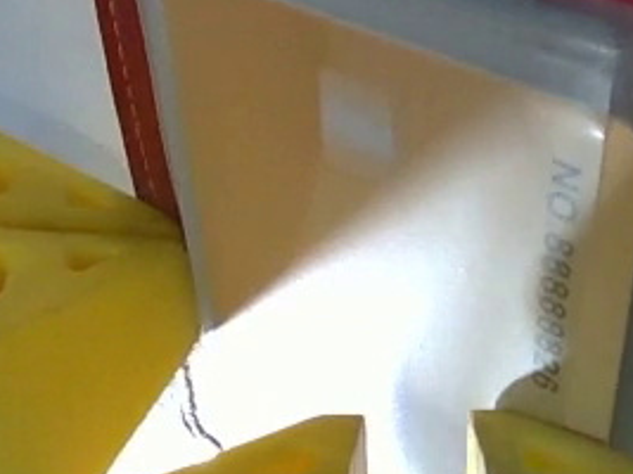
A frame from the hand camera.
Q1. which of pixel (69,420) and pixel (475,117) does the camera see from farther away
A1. pixel (69,420)

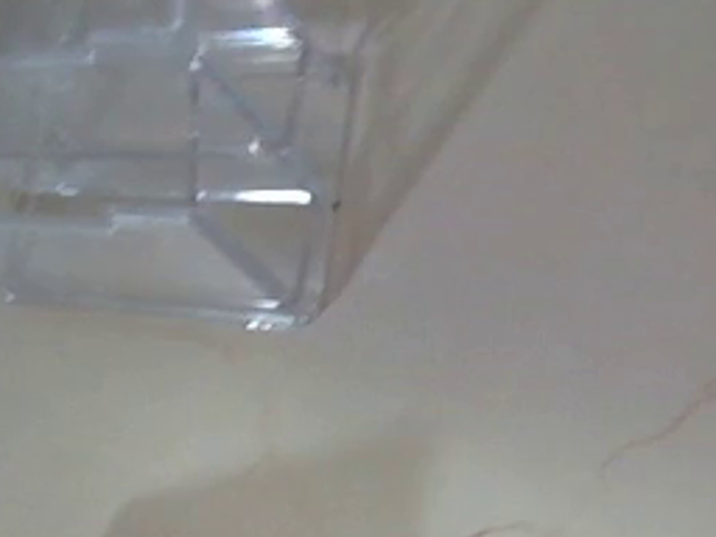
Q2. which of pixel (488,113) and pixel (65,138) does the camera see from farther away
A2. pixel (65,138)

